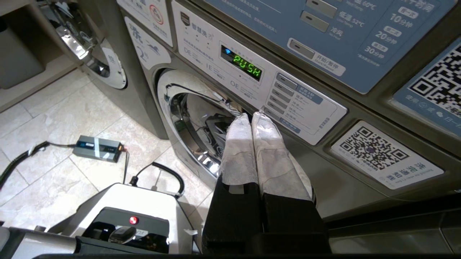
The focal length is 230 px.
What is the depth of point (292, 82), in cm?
28.7
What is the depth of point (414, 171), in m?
0.272
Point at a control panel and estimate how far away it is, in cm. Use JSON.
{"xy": [252, 71], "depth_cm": 32.4}
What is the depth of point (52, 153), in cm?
119.8
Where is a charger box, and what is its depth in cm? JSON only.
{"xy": [97, 148], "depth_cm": 116.9}
